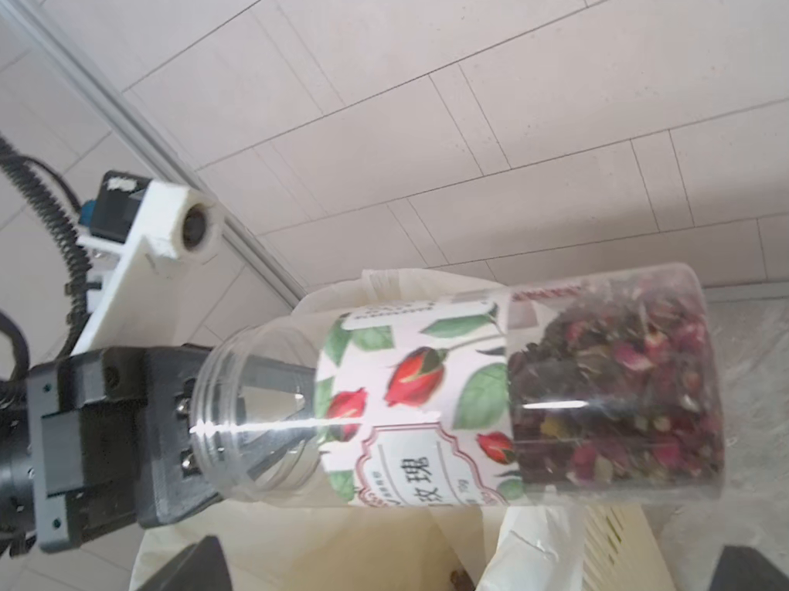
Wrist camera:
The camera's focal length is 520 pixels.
[request] aligned with the moldy dried flower tea within 2 cm?
(1) Yes (2) No
[reply] (2)
[request] Would the hand remain short of the moldy dried flower tea following a 3 cm forward move along its axis?
(1) Yes (2) No
[reply] (1)
